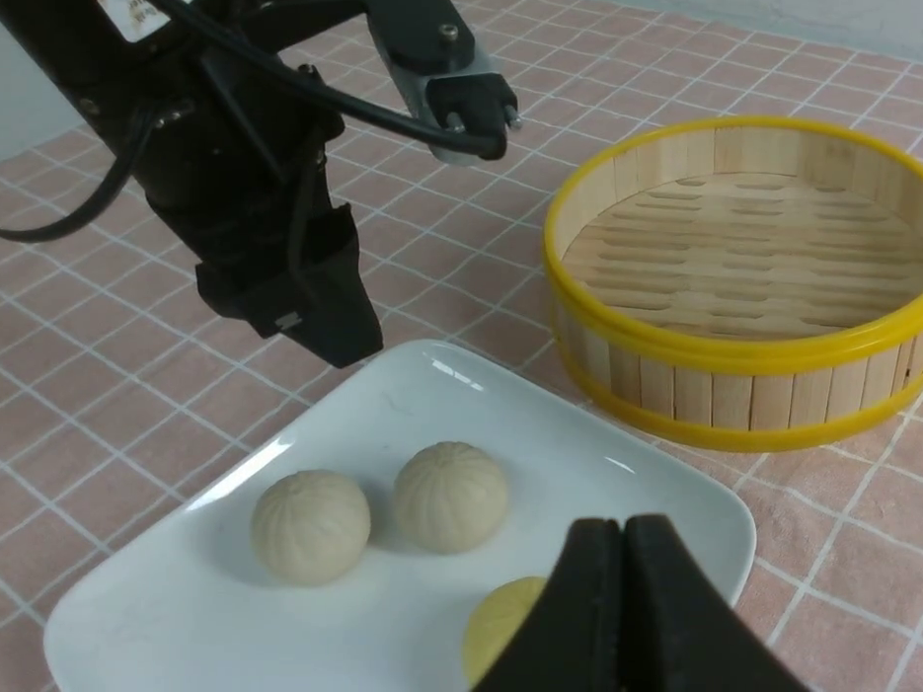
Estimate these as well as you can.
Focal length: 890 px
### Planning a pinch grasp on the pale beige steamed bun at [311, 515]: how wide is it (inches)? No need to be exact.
2in

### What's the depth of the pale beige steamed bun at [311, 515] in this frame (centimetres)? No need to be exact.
38cm

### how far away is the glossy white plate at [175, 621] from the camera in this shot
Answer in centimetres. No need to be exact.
39cm

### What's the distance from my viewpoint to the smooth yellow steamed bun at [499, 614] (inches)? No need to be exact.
13in

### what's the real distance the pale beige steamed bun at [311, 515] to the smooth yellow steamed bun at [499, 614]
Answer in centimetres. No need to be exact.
10cm

